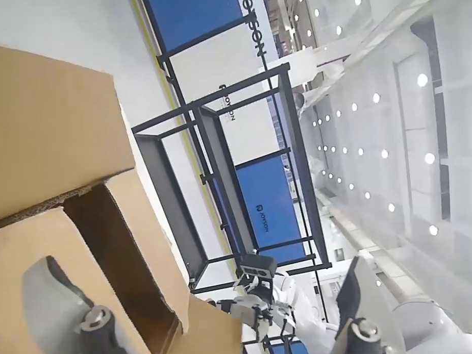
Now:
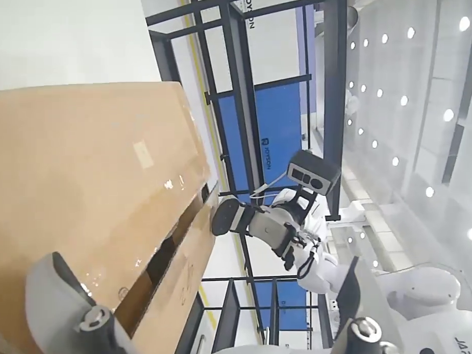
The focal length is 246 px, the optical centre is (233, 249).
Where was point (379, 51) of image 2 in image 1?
[352, 118]
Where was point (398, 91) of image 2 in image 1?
[377, 147]
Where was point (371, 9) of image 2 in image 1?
[337, 86]
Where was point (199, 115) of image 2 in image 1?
[196, 194]
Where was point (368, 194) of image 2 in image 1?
[373, 241]
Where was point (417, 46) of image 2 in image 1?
[384, 107]
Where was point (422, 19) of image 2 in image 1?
[383, 84]
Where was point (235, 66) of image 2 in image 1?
[212, 155]
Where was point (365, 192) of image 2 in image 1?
[370, 239]
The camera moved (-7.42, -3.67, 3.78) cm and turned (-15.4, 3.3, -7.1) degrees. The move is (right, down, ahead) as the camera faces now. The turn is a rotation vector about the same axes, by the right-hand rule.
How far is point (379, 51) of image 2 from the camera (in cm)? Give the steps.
In image 1: (352, 118)
Lens distortion: too large to triangulate
Depth ~ 460.5 cm
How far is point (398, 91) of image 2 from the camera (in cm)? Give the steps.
In image 1: (377, 147)
Lens distortion: too large to triangulate
Depth ~ 440.9 cm
